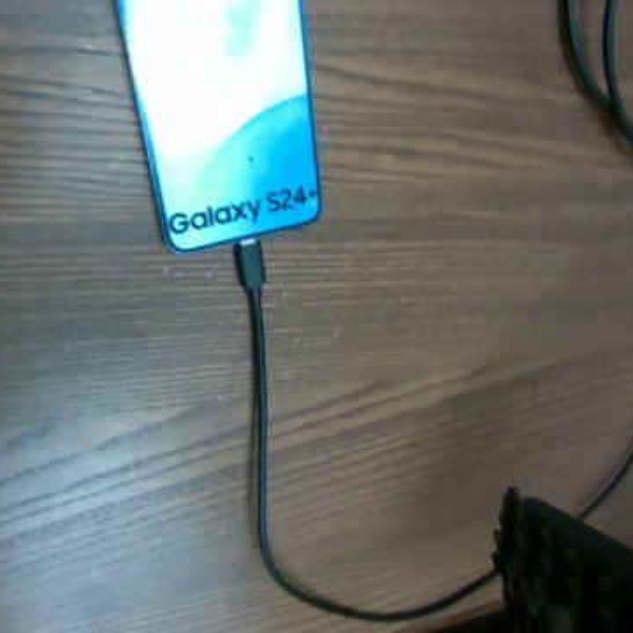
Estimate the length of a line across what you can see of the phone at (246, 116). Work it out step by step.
True span ≈ 7.4 cm
Endpoints: (143, 127), (311, 110)
Span in the image = √((311 - 143)² + (127 - 110)²) = 169 px
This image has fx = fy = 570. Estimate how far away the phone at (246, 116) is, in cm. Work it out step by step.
Depth = focal length · true span / span in the image = 570 · 7.4 / 169 = 25.0 cm
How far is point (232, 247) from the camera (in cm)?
26.6
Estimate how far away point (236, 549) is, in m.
0.324
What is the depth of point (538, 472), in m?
0.392
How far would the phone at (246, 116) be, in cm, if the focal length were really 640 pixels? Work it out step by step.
Depth = focal length · true span / span in the image = 640 · 7.4 / 169 = 28.0 cm
